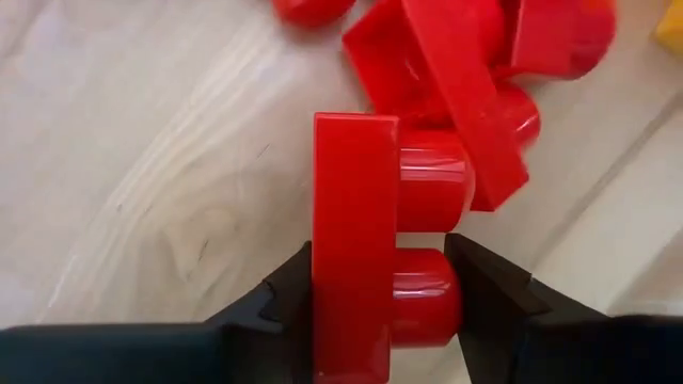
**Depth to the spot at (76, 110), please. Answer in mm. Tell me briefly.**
112 millimeters, roughly.

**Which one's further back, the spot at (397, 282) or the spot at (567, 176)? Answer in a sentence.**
The spot at (567, 176) is the farther one.

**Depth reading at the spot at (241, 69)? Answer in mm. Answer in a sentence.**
I'd say 116 millimeters.

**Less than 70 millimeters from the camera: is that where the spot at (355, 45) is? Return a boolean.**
false

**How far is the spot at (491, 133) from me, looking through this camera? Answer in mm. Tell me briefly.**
Maybe 91 millimeters.

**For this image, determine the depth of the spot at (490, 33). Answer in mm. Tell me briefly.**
Looks like 94 millimeters.

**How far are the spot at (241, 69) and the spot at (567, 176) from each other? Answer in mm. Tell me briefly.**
About 133 millimeters.

